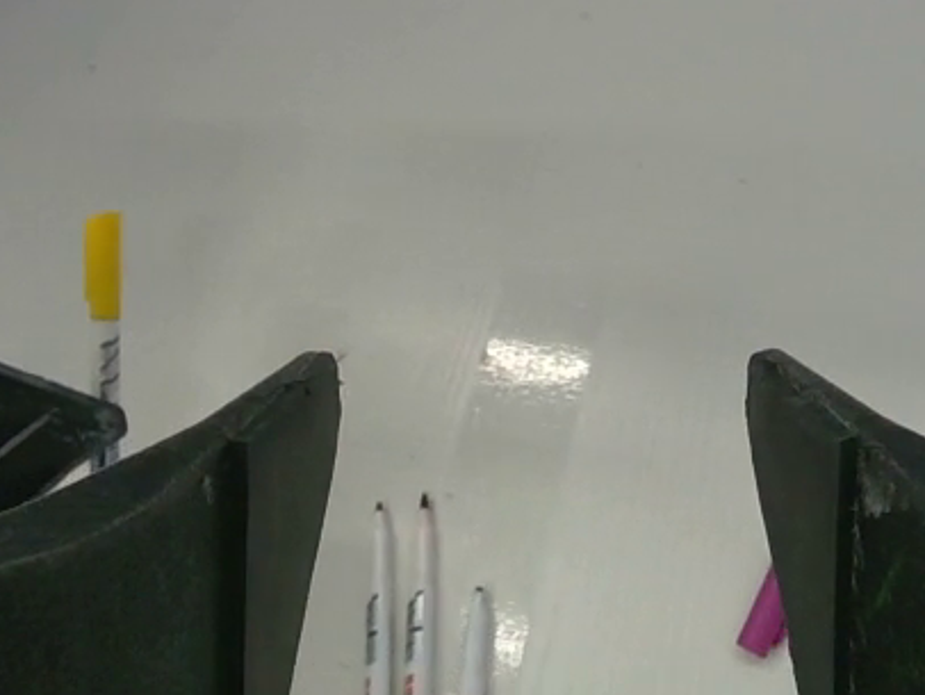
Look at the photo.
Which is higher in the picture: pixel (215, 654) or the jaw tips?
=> In the picture, the jaw tips appear higher than pixel (215, 654).
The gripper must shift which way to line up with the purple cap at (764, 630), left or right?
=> It's right for the purple cap at (764, 630).
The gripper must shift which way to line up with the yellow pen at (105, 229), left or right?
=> It's left for the yellow pen at (105, 229).
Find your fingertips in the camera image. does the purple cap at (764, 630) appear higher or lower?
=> The purple cap at (764, 630) is lower in the camera image.
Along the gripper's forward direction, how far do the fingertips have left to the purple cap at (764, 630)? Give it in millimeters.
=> 14 millimeters in the pointing direction.
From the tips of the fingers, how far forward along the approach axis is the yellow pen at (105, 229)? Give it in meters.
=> That'd be 0.149 meters.
